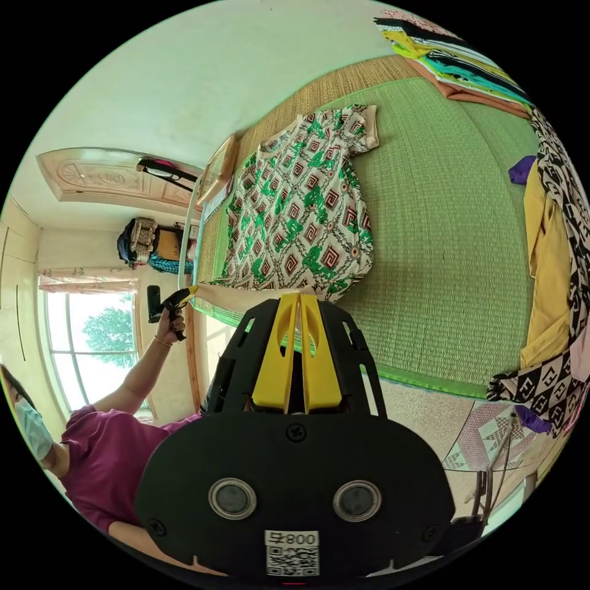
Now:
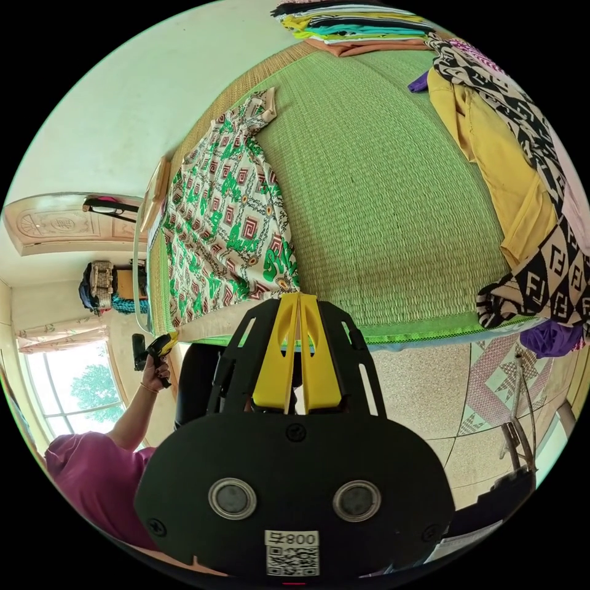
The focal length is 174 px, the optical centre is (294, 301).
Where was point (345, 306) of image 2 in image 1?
[403, 355]
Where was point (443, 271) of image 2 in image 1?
[475, 354]
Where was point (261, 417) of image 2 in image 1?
on the gripper
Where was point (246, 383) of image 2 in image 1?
on the gripper
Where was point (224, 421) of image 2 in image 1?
on the gripper
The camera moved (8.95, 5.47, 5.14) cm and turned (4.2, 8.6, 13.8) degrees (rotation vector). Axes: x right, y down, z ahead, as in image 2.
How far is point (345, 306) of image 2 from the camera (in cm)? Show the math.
Match in image 1: (403, 355)
Lens distortion: too large to triangulate
Depth ≈ 19.5 cm
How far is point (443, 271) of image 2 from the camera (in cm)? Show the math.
Match in image 1: (475, 354)
Lens distortion: too large to triangulate
Depth ≈ 13.1 cm
